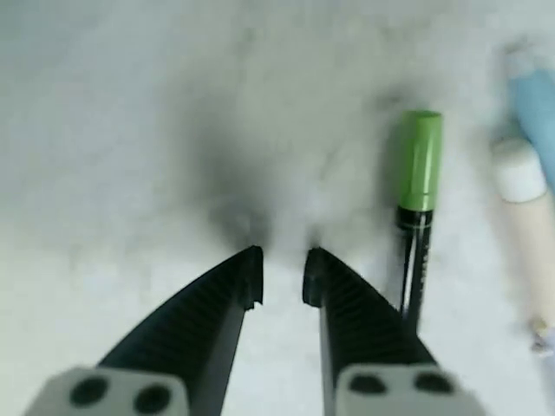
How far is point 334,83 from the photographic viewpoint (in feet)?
0.340

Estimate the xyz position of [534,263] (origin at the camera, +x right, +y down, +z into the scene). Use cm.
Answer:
(8.0, 1.8, 12.7)

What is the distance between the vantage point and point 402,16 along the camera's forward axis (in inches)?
3.81

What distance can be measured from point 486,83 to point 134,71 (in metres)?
0.093

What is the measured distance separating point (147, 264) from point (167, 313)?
3.5cm

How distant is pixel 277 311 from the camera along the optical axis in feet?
0.455

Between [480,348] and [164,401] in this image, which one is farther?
[480,348]

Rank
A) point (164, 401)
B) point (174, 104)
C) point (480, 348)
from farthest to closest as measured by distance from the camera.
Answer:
point (480, 348), point (174, 104), point (164, 401)

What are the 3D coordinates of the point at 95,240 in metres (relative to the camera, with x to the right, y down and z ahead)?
(-0.061, 0.010, 0.126)

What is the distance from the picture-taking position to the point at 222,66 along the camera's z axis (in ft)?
0.333

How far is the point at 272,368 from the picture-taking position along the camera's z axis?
150 millimetres

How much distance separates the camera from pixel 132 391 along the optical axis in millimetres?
74

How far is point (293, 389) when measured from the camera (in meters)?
0.155

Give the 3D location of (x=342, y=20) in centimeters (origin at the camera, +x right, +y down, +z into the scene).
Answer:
(1.4, -4.7, 9.7)

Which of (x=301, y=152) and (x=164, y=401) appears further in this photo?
(x=301, y=152)

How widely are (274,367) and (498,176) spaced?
4.04 inches

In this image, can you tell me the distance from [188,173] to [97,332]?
0.072 m

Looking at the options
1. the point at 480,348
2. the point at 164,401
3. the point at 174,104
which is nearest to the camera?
the point at 164,401

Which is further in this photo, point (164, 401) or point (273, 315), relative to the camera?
point (273, 315)

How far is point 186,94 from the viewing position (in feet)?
0.345

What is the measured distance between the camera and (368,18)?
3.82 inches

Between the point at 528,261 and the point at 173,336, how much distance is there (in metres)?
0.112

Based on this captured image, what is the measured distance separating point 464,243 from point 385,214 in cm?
2.9
